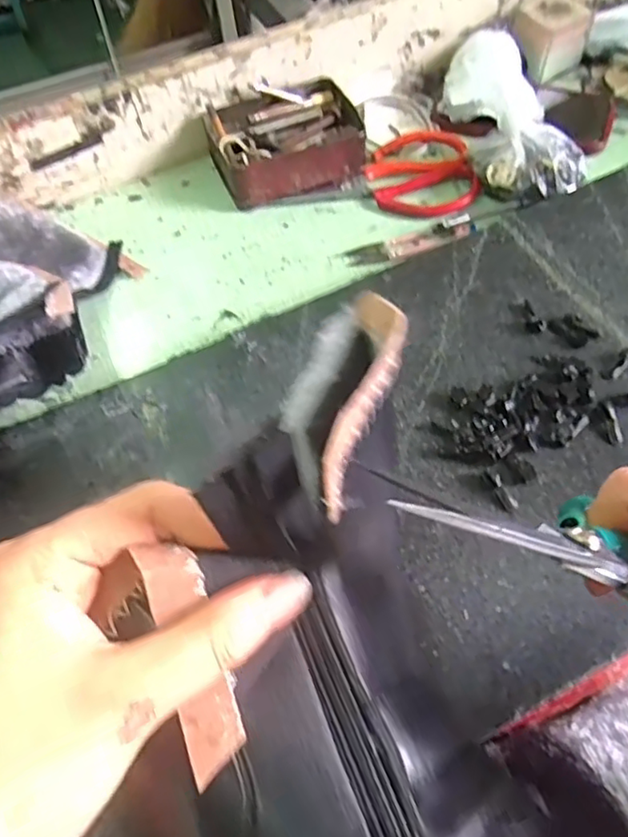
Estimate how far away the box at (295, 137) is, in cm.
54.5
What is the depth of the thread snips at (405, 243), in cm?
49.8
